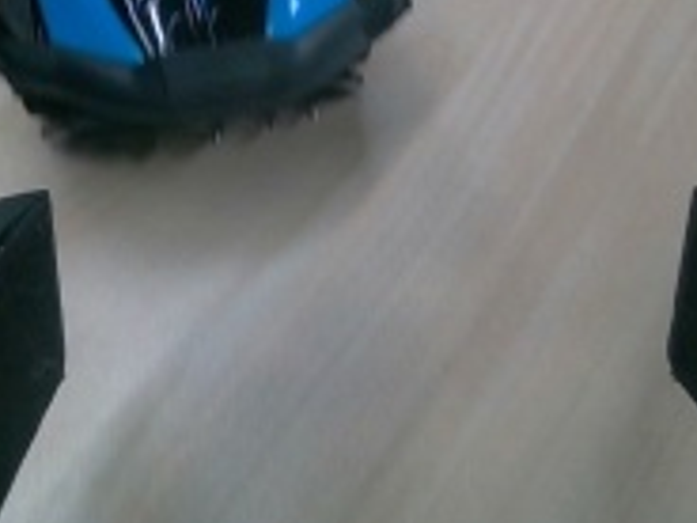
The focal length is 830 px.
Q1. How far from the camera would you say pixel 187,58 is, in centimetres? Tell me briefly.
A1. The range from the camera to pixel 187,58 is 12.4 cm.

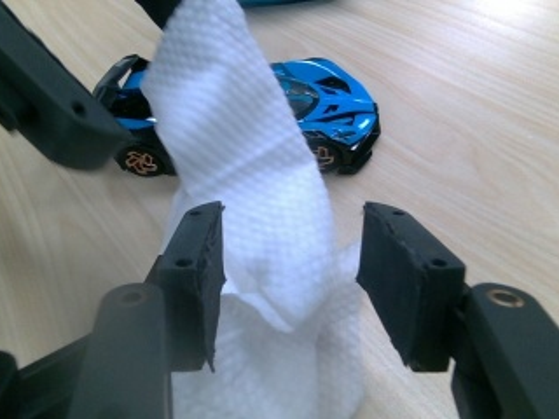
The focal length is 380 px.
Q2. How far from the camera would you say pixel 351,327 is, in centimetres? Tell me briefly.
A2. The range from the camera to pixel 351,327 is 11.7 cm.

